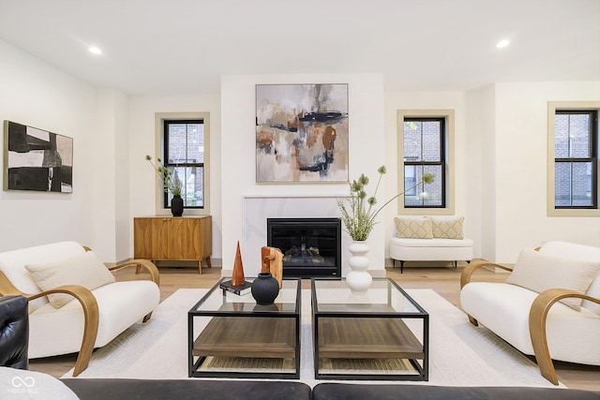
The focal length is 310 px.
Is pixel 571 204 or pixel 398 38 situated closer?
pixel 398 38

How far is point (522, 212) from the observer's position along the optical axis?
4742 millimetres

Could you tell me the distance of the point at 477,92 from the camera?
16.7 feet

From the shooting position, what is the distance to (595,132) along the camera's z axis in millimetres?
4891

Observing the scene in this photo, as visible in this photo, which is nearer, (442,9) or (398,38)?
(442,9)

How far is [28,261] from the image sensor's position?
7.32 feet

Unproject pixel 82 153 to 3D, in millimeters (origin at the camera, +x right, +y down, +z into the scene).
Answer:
(-3242, -697, 4660)

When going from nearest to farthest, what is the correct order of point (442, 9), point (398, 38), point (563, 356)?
point (563, 356)
point (442, 9)
point (398, 38)

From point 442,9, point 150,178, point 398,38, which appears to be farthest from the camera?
point 150,178

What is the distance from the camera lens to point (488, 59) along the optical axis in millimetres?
3980

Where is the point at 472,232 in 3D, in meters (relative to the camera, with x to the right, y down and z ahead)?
(2.83, 0.54, 5.12)

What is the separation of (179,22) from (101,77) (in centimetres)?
214

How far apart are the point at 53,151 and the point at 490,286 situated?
5.18m

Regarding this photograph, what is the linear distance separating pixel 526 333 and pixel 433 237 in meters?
3.06

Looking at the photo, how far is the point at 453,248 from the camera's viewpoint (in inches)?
184

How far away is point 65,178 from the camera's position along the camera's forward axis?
14.0 feet

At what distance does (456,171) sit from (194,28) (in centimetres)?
432

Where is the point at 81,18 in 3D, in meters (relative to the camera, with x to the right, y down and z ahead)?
(-2.10, -1.75, 3.01)

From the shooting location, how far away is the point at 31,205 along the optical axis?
12.4ft

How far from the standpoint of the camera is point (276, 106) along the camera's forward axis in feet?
14.5

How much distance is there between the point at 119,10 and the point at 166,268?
141 inches

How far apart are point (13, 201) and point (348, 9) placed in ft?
13.6

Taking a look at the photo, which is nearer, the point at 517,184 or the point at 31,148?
the point at 31,148
